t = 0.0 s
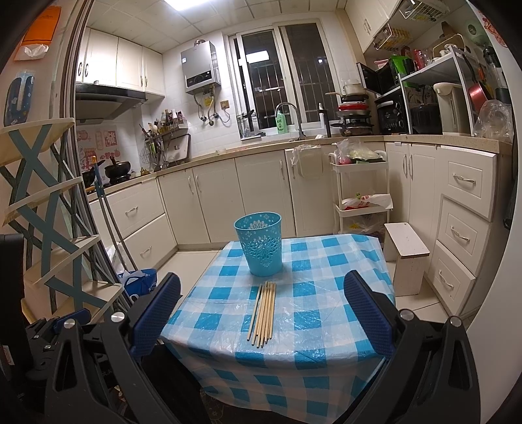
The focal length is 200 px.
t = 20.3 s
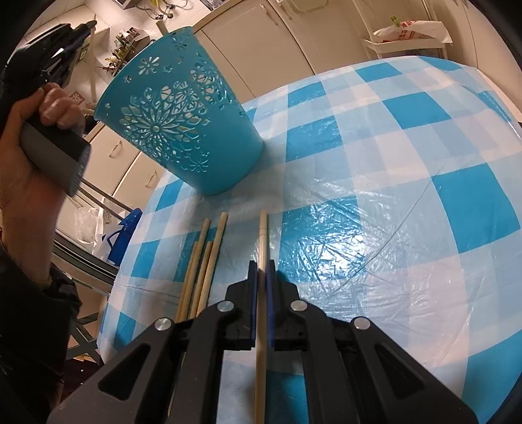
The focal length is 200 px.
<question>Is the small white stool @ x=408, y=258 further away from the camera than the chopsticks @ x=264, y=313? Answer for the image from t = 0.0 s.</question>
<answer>Yes</answer>
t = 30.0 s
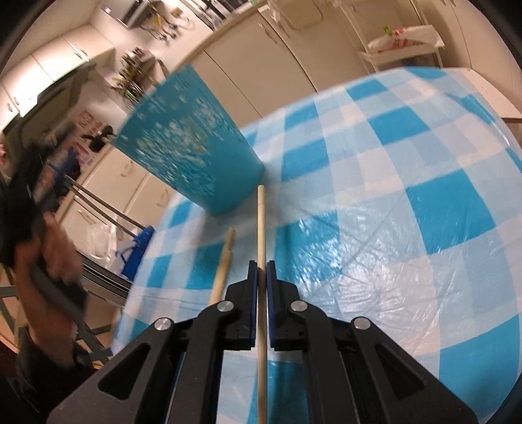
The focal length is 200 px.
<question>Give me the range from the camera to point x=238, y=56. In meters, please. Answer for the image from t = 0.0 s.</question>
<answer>1.683 m</answer>
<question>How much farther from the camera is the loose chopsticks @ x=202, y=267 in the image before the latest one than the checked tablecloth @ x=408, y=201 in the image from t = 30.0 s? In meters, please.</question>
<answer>0.050 m</answer>
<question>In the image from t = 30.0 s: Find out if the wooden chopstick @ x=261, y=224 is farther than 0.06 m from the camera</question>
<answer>Yes</answer>
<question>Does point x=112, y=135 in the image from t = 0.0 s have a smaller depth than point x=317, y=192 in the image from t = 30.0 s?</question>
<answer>No</answer>
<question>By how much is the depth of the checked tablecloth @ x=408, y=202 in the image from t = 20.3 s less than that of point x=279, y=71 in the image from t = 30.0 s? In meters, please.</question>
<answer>0.748 m</answer>
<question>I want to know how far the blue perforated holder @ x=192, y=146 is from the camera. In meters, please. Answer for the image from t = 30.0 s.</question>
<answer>0.179 m</answer>
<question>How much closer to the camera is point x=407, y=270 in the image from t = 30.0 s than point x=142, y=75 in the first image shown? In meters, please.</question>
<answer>1.298 m</answer>
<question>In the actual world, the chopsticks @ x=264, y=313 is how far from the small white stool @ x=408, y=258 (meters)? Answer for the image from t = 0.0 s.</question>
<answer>0.755 m</answer>
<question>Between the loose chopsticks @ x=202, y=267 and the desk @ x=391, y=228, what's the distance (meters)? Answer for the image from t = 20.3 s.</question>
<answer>0.147 m</answer>
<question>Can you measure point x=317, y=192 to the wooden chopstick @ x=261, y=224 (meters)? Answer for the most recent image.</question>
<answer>0.061 m</answer>
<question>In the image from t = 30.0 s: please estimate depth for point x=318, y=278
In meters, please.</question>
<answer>0.129 m</answer>
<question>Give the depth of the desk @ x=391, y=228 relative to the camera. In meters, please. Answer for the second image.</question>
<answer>0.100 m</answer>
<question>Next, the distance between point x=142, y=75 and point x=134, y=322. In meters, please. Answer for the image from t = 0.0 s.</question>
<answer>2.343 m</answer>
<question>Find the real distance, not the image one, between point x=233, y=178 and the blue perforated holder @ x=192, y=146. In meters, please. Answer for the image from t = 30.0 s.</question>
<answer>0.062 m</answer>
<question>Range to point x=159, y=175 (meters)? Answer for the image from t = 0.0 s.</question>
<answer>1.590 m</answer>
